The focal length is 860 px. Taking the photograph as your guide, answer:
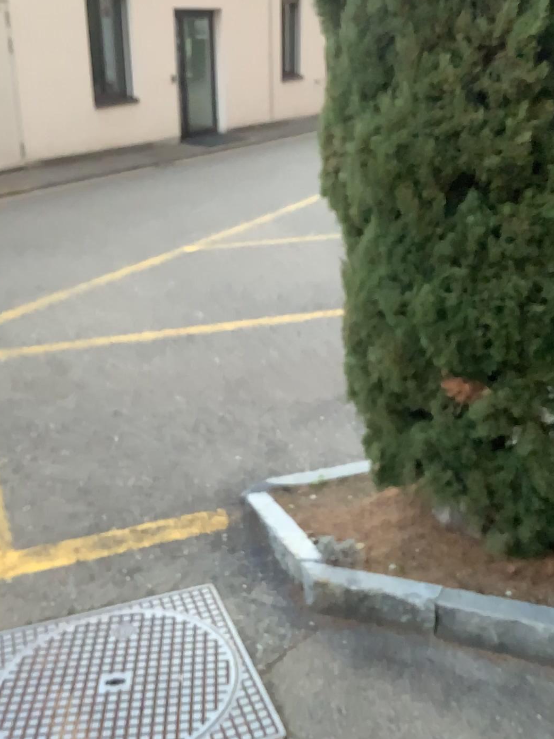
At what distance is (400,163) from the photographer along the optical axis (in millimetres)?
1938

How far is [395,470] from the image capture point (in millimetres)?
2382

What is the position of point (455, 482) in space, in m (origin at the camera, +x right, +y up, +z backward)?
(0.48, -0.30, -2.29)

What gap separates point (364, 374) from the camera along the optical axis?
237 centimetres

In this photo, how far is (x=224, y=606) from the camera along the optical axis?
246cm

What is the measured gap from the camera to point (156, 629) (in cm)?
236

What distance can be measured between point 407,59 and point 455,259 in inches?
17.7

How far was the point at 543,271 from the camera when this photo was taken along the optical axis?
1929mm

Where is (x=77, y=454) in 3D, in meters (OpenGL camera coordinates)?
(-0.80, -0.34, -3.47)

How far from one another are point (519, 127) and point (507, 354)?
0.54 metres

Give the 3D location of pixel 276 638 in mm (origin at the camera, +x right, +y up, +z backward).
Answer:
(-1, -719, -2303)

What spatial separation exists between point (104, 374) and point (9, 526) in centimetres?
149

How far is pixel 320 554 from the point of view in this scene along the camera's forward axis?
249cm

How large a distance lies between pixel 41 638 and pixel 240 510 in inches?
33.0

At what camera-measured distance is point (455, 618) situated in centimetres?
221

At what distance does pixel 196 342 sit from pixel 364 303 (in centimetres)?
264

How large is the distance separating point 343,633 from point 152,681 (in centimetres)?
51

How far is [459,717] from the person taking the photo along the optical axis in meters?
1.97
